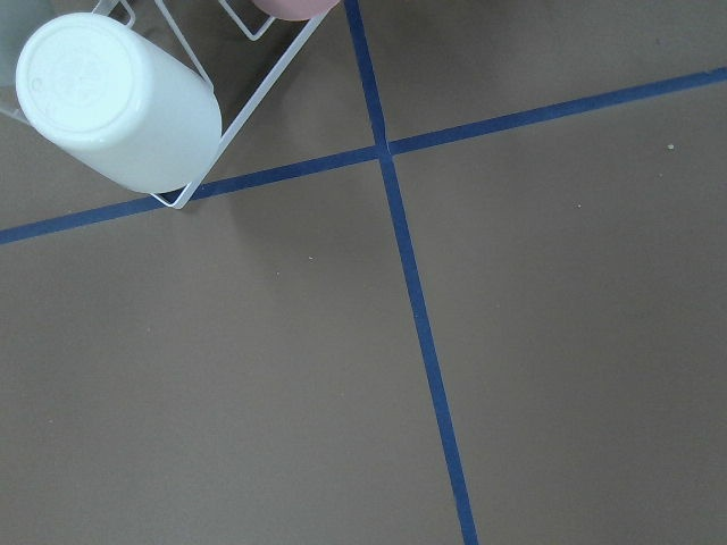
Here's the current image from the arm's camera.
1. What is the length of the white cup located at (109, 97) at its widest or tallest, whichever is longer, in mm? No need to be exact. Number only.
103
